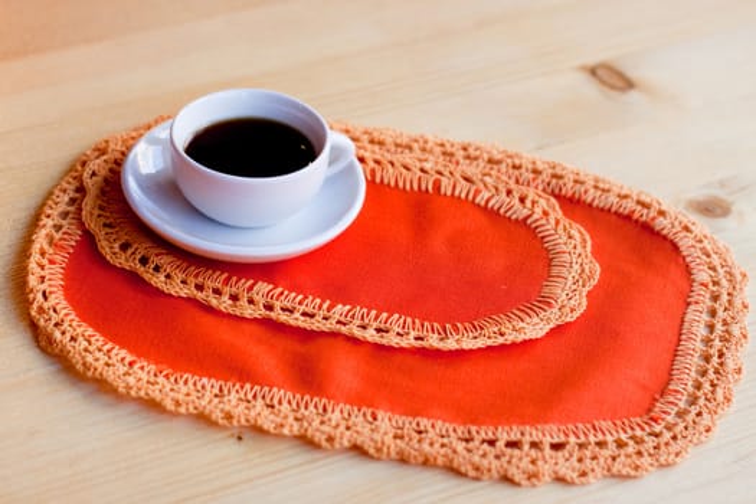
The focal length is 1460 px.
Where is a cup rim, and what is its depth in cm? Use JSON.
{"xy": [241, 177], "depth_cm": 74.3}
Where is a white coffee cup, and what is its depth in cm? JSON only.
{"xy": [254, 189], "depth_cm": 74.2}
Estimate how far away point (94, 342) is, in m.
0.723
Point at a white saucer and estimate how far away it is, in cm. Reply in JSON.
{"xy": [231, 239], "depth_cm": 76.5}
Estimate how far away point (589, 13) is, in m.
1.013
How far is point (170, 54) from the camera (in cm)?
94.0
